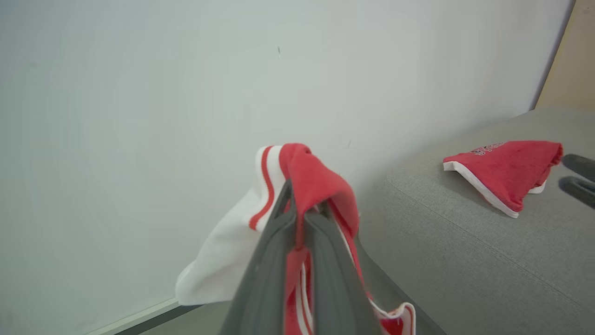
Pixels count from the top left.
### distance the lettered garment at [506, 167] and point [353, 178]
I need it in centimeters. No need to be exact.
Approximately 36 centimetres

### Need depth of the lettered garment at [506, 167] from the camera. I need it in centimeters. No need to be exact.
Approximately 39 centimetres

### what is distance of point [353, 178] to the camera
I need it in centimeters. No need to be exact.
Approximately 69 centimetres

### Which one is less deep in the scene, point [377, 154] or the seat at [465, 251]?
The seat at [465, 251]

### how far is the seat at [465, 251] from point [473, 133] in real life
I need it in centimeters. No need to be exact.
Approximately 48 centimetres

